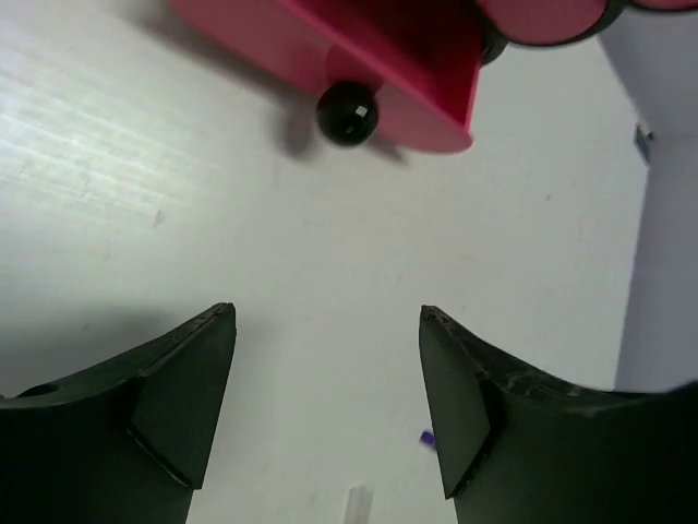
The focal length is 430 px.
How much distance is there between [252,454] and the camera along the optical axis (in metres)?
0.230

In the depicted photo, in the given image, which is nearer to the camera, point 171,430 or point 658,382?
point 171,430

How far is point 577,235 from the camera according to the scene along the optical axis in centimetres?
52.4

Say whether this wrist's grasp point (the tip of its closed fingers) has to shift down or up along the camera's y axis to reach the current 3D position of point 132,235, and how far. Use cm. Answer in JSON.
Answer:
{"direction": "up", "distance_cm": 3.0}

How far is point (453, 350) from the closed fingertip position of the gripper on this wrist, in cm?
5.7

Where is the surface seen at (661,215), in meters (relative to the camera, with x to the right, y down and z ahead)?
(0.560, -0.088, 0.740)

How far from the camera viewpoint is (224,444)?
21.7cm

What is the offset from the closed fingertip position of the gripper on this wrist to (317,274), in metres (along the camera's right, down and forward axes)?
(-0.008, -0.012, 0.100)

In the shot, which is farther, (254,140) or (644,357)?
(644,357)

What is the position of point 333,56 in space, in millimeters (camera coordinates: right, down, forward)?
(-3, -92, 187)

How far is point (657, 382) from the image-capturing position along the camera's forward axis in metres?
0.695

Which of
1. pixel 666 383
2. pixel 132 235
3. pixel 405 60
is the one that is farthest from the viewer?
pixel 666 383

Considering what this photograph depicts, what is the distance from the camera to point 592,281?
1.910 feet

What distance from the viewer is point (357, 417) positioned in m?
0.283

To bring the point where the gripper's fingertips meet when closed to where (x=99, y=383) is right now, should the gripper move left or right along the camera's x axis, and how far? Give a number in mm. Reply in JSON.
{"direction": "left", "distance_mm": 40}

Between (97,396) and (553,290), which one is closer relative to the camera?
(97,396)

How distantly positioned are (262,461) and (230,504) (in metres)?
0.026

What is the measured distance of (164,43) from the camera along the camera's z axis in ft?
0.593

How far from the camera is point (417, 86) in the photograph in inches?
10.50

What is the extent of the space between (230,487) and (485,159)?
30.8 cm

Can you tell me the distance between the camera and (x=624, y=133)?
62.1 centimetres

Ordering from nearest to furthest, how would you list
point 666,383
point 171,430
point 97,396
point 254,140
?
point 97,396
point 171,430
point 254,140
point 666,383

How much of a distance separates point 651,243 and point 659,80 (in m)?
0.280

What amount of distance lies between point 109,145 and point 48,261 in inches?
2.00

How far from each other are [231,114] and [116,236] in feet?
0.257

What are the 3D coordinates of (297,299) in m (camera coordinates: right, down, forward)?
(-0.024, 0.019, 0.241)

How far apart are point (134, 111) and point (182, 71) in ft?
0.096
